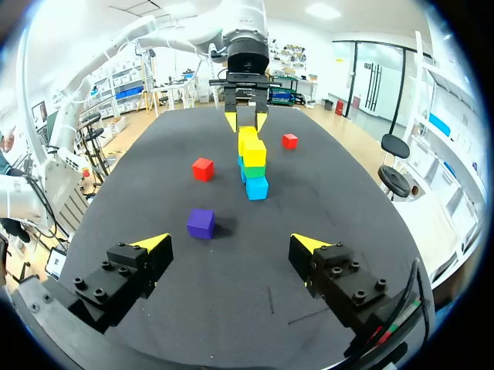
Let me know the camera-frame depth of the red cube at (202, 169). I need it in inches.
The depth is 11.3 in.
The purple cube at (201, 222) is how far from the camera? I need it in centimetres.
20.0 cm from the camera.
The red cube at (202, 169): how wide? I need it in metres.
It measures about 0.041 m.
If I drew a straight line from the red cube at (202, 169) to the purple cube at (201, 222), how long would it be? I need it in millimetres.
About 116 mm, straight-line.
